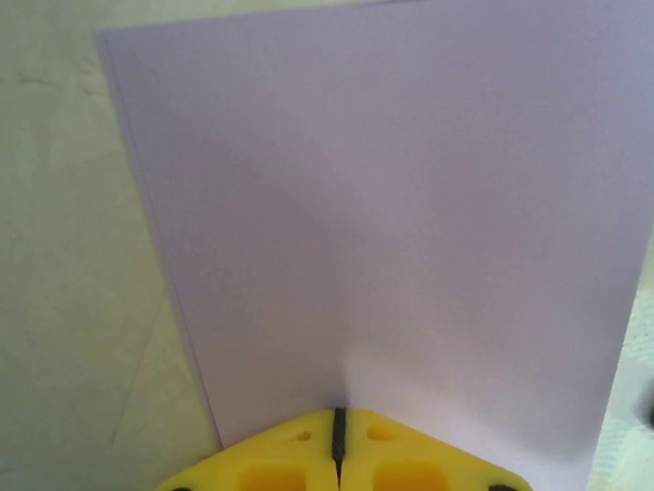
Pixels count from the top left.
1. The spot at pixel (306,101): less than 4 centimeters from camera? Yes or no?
no
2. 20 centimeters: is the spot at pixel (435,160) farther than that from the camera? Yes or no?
no
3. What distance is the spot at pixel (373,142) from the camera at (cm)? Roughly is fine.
7 centimeters
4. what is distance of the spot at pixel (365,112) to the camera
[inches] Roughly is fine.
3 inches
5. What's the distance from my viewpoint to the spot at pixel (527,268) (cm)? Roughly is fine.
11 centimeters
